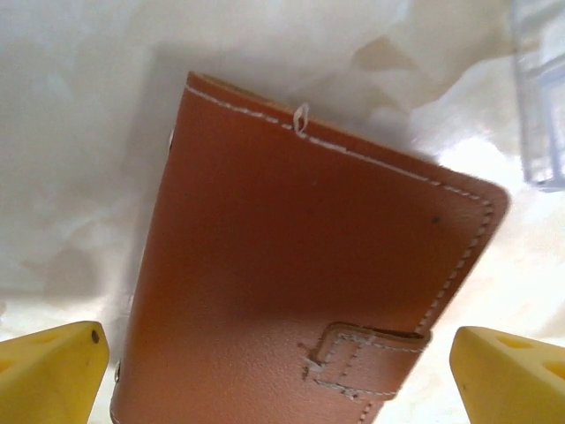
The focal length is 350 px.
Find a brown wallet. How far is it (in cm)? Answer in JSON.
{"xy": [311, 247], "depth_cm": 7.7}
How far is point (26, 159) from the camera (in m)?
0.087
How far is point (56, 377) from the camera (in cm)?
7.4
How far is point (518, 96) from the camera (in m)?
0.089
